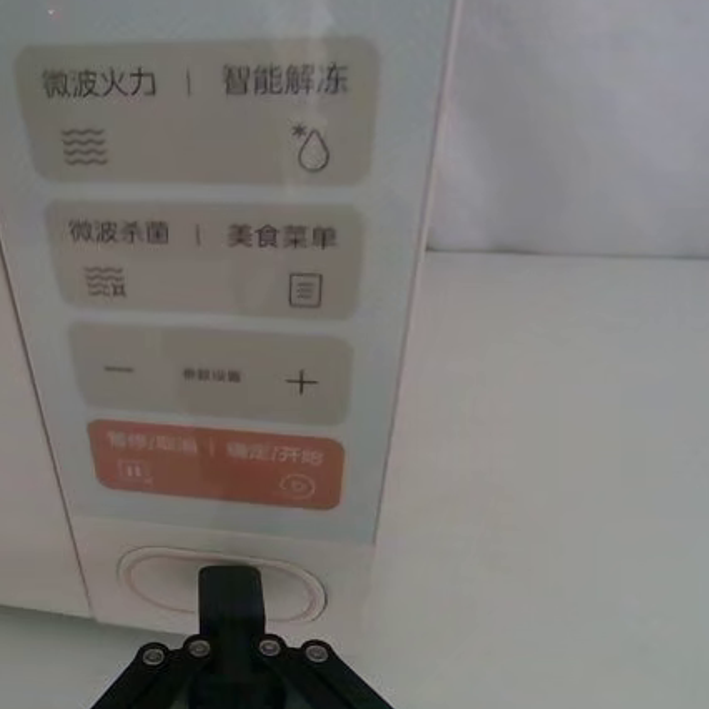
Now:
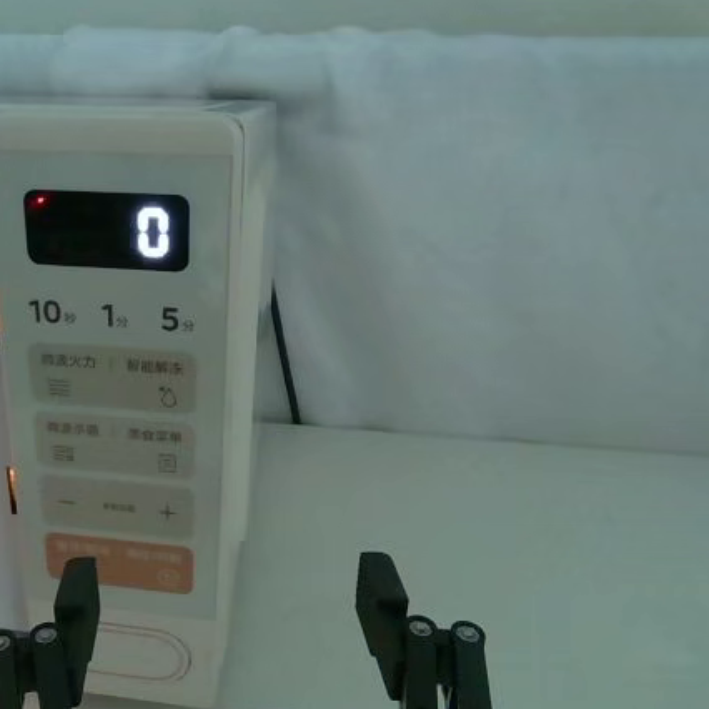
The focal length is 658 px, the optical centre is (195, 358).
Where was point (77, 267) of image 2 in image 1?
out of view
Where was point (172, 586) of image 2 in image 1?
[304, 499]
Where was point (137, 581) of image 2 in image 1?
[244, 491]
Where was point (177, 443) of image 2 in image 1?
[325, 250]
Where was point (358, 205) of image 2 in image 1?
out of view
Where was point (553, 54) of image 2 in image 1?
out of view
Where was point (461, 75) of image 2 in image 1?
out of view
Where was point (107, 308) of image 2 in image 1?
out of view
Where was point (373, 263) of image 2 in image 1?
[532, 6]
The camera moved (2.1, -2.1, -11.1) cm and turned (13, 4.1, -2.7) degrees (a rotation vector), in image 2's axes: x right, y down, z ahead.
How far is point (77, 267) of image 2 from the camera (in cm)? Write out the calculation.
Match in image 1: out of view, so can't triangulate
Depth ≈ 21.0 cm
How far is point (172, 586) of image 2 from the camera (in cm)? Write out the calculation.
Match in image 1: (304, 499)
Lens distortion: small
Without the rotation = (304, 499) rotated by (-13, -4.1, 2.7) degrees = (252, 668)
Parallax in y = 668 - 586 = 82 px
Pixels from centre = 668 - 358 = 310 px
Depth = (focal length × move down - pixels from centre × move ahead) / parallax = (658 × (-2.1) - 310 × (-11.1)) / 82 = (-1381.8 - (-3441)) / 82 = 2059.2 / 82 = 25.1 cm
